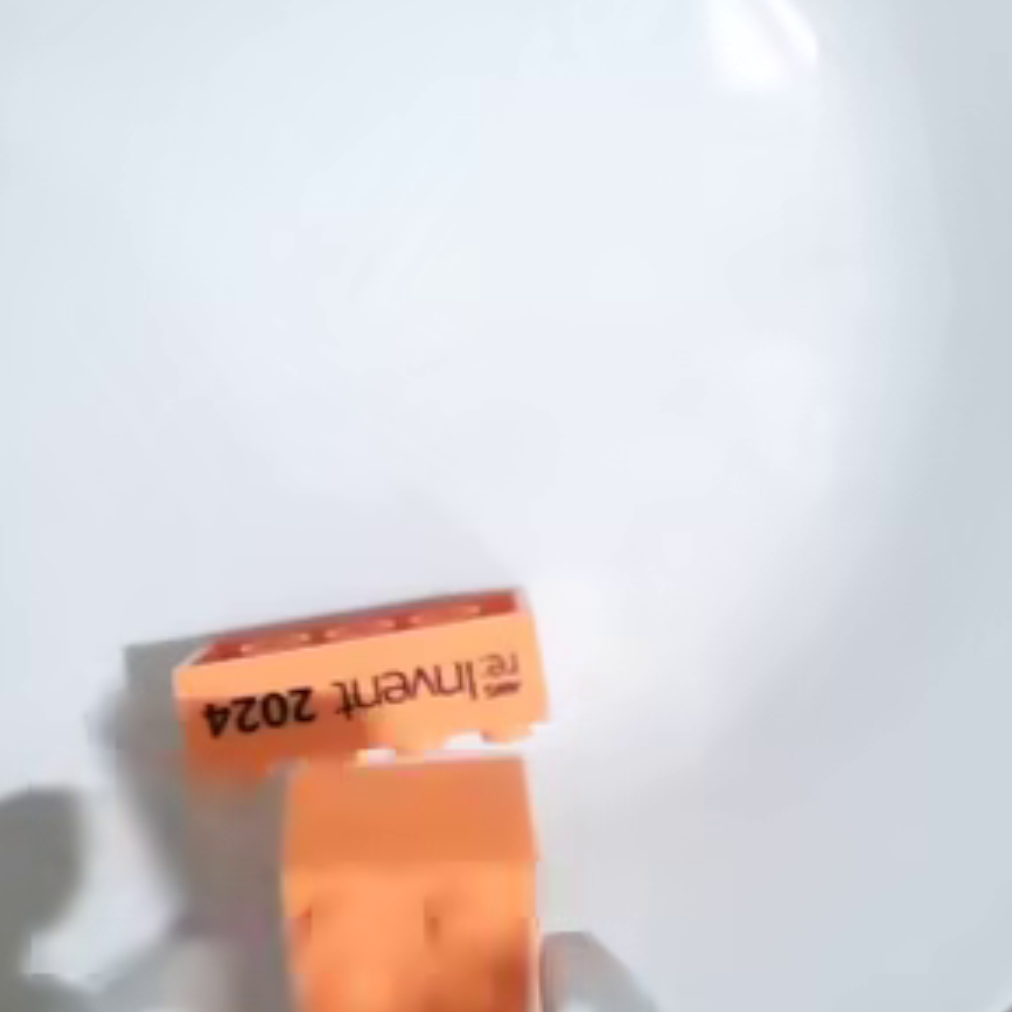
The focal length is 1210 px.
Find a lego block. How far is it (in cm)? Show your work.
Location: (404, 677)
Endpoints: (181, 715), (537, 660)
Size in pixels = √((537 - 181)² + (715 - 660)²) = 360 px
Physical size ≈ 3.3 cm
Depth = focal length · physical size / size in pixels = 1210 · 3.3 / 360 = 11.1 cm
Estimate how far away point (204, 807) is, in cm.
12.6
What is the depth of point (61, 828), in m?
0.12
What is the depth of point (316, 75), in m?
0.14
